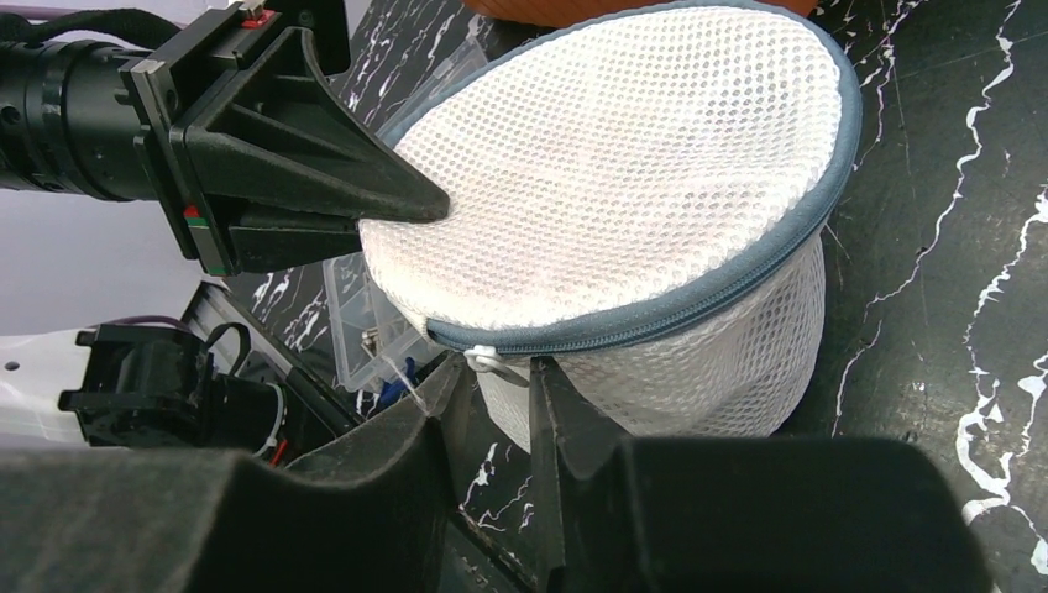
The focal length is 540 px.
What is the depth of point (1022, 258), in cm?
20.4
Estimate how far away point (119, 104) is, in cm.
18.6
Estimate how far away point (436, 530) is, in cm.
9.8
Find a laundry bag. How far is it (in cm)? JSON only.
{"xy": [638, 151], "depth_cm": 18.0}
